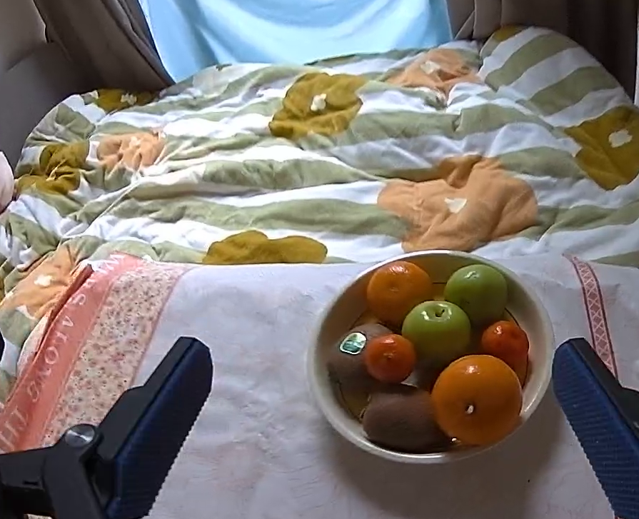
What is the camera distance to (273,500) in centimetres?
31.3

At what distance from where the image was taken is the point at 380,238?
727 millimetres

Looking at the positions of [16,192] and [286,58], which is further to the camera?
[286,58]

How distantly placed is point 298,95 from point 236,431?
90.2 cm

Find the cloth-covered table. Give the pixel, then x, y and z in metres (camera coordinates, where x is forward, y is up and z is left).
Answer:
(272,485), at (0.323, -0.184, 0.043)

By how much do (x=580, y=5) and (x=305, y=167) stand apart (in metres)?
0.957

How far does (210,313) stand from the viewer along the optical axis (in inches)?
18.44

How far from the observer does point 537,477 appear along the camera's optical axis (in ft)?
0.871

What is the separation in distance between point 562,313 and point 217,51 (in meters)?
1.599

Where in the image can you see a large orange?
(477, 399)

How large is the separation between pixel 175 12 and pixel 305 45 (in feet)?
1.803

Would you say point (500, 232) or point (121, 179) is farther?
point (121, 179)

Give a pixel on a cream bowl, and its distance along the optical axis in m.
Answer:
(536,381), 0.293 m

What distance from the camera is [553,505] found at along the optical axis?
24.6cm

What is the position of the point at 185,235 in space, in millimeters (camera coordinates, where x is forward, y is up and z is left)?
(896, 46, 283)

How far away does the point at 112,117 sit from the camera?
1.327 m

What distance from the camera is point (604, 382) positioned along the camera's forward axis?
0.081 metres

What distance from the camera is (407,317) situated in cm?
33.6

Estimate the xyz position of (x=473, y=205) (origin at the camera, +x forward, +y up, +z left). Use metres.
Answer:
(0.700, 0.090, -0.257)

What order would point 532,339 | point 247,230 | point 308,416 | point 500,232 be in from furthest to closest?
1. point 247,230
2. point 500,232
3. point 308,416
4. point 532,339
